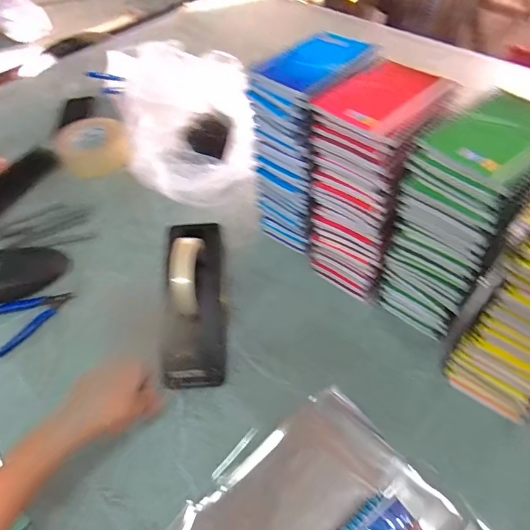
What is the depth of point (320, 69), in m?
0.48
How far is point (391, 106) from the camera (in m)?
0.43
